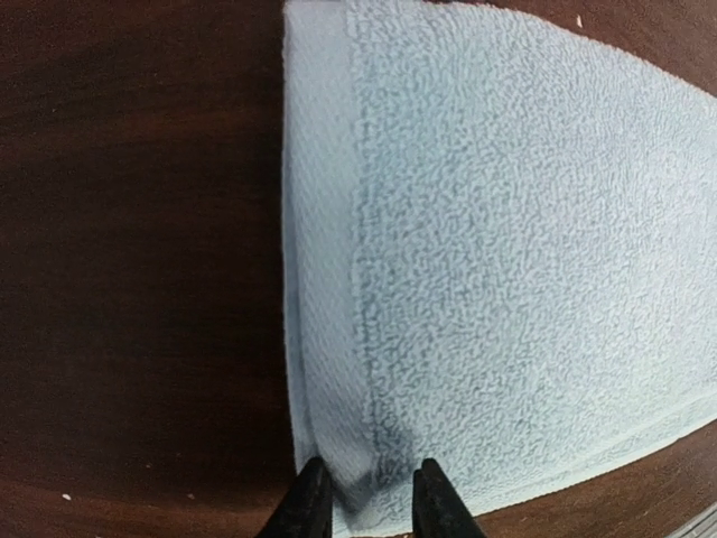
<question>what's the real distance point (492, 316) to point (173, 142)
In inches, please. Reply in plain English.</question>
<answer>Best guess: 3.6 inches.</answer>
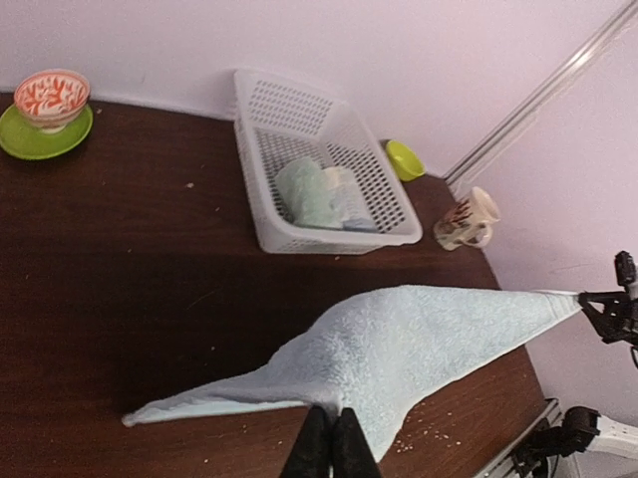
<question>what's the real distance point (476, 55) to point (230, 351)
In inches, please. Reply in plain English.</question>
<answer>Best guess: 29.3 inches.</answer>
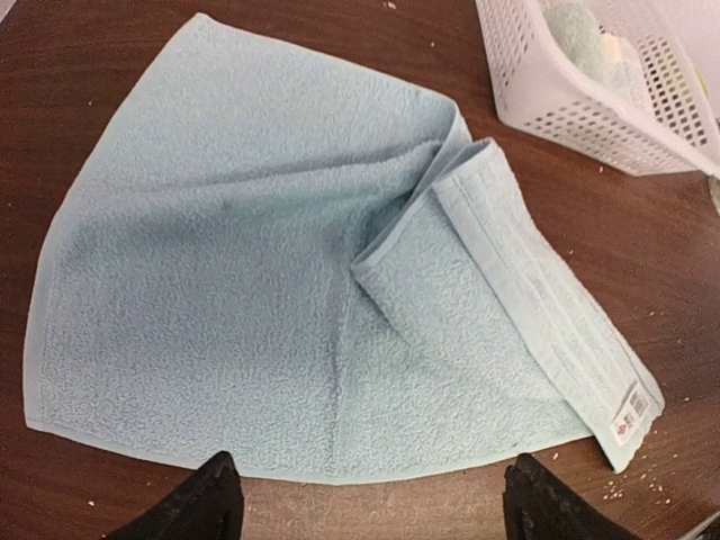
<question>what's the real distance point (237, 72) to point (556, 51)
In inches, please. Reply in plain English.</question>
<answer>Best guess: 8.0 inches.</answer>
